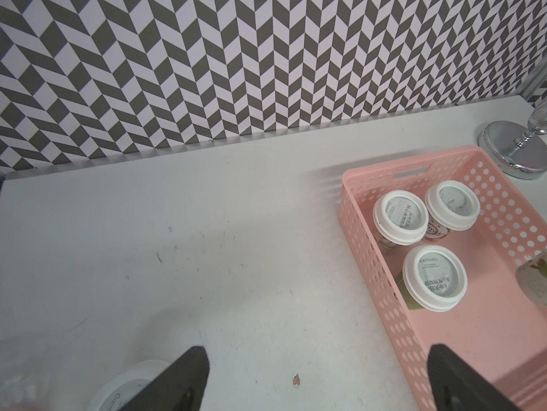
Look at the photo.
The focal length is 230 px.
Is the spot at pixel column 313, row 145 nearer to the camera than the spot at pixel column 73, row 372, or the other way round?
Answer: spot at pixel column 73, row 372
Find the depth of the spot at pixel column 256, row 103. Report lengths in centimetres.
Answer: 44.1
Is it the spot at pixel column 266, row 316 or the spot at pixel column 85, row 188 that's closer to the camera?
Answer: spot at pixel column 266, row 316
